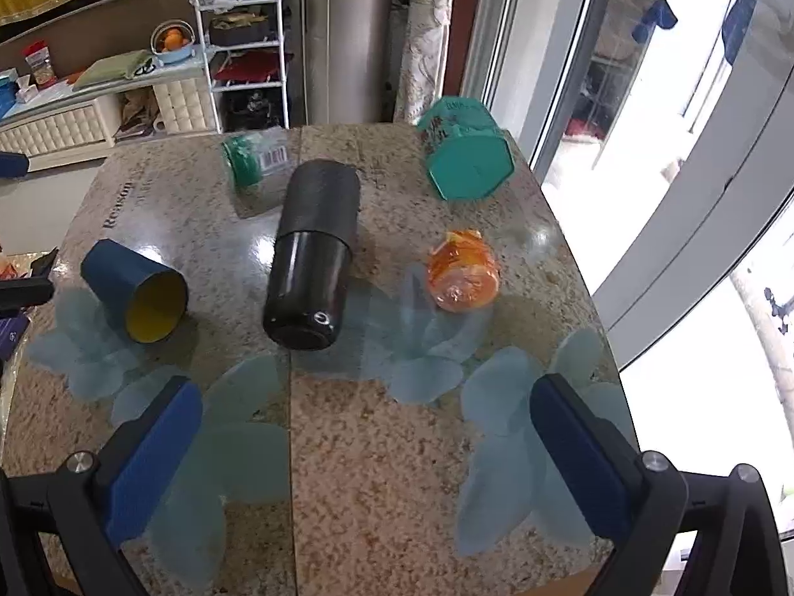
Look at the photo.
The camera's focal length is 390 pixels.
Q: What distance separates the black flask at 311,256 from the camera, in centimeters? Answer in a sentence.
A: The camera sees the black flask at 311,256 at a depth of 32.3 centimeters.
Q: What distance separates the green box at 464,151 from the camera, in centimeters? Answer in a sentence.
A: The camera sees the green box at 464,151 at a depth of 41.1 centimeters.
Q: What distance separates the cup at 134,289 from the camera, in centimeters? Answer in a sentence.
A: The camera sees the cup at 134,289 at a depth of 28.5 centimeters.
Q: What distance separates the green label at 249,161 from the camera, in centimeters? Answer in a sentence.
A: The camera sees the green label at 249,161 at a depth of 42.7 centimeters.
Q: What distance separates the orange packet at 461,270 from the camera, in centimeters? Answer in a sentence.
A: The camera sees the orange packet at 461,270 at a depth of 33.3 centimeters.
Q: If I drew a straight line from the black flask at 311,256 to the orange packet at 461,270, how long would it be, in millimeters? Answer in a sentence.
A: The 3D distance between the black flask at 311,256 and the orange packet at 461,270 comes to 128 millimeters.
